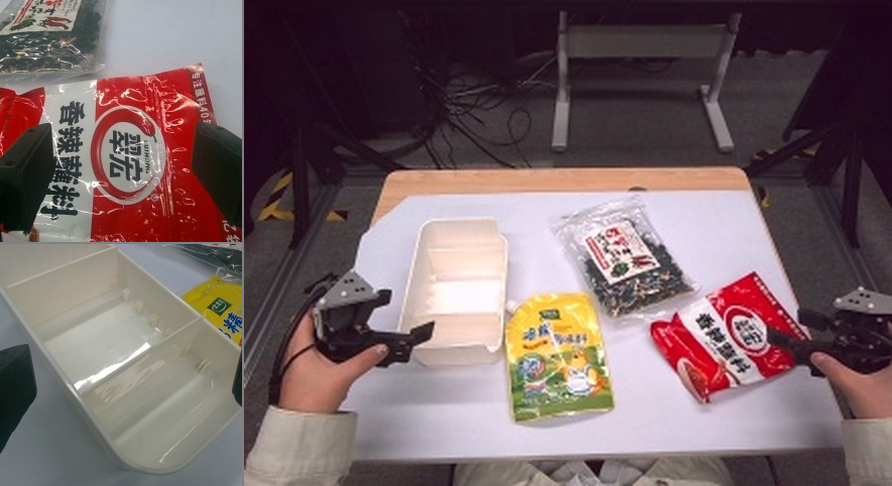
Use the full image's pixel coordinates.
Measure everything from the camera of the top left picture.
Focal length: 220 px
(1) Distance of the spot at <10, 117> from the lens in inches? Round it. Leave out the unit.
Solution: 8
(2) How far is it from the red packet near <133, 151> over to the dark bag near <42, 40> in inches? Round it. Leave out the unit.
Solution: 7
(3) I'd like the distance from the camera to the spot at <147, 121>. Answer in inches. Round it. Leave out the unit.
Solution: 8
